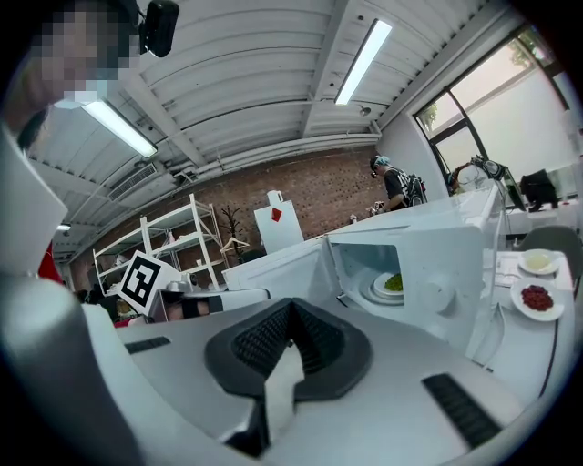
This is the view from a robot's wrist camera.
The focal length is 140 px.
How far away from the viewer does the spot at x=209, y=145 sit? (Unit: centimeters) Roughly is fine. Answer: Around 179 cm.
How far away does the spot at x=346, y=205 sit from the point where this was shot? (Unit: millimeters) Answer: Looks like 2354 mm.
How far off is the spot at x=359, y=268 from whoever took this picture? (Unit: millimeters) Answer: Roughly 463 mm.
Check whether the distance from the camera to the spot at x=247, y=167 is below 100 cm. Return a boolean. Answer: False
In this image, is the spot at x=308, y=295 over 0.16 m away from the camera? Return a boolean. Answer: True
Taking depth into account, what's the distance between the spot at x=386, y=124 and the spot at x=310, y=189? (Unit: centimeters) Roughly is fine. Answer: Approximately 210 cm.
